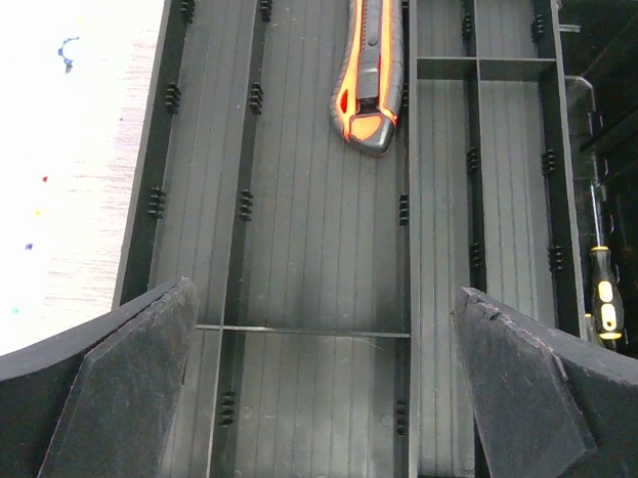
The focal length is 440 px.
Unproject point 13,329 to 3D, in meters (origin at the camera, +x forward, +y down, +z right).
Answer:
(0.463, 0.093, -0.315)

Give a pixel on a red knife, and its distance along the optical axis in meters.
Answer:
[369,76], 0.252 meters

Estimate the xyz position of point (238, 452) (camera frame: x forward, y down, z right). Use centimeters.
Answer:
(22.6, 11.0, -4.1)

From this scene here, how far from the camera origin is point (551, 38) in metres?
0.308

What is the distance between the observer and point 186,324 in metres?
0.137

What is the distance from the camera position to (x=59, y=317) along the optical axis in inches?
16.66

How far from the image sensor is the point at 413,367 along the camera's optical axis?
0.210 m

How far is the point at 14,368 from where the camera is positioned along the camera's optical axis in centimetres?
7.6

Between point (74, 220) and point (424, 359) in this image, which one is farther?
point (74, 220)

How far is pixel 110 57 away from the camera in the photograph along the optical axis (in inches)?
19.23

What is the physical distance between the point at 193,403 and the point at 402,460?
0.110 metres

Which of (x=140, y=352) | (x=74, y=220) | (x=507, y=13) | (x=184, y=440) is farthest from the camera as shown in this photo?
(x=74, y=220)

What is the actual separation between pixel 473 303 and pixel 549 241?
20.4 centimetres

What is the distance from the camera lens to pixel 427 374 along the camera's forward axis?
0.275 metres

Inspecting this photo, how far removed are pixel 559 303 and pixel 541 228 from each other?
0.169 ft

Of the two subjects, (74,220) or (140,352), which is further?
(74,220)

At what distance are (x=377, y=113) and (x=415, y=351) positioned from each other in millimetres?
131

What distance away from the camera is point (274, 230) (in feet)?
0.833
